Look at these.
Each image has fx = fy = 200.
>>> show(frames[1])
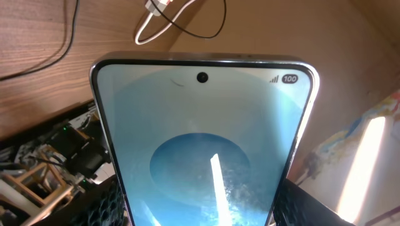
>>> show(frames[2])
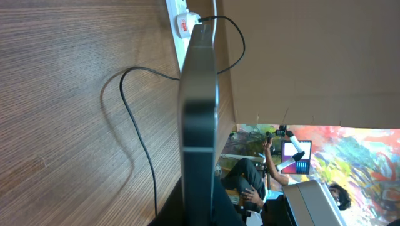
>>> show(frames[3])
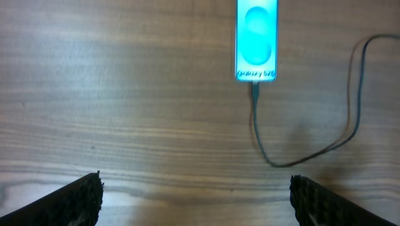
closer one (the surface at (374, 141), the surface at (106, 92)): surface at (106, 92)
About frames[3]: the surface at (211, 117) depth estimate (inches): 13.6
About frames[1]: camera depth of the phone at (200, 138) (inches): 2.8
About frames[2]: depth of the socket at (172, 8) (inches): 17.1
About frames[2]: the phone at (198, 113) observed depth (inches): 1.9
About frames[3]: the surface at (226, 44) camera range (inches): 13.3
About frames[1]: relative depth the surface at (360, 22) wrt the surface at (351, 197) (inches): -44.3
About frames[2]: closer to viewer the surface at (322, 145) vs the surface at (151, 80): surface at (151, 80)
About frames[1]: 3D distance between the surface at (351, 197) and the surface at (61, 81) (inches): 93.0
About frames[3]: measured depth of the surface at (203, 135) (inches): 13.7
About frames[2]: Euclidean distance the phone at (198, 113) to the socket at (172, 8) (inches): 17.7
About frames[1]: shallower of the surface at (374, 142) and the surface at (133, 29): surface at (133, 29)
